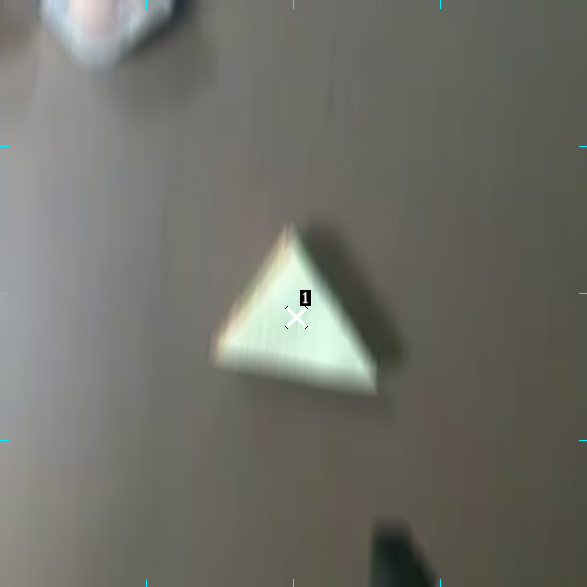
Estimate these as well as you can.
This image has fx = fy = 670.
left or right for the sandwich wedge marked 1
right

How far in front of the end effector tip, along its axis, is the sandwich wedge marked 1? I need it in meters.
0.412

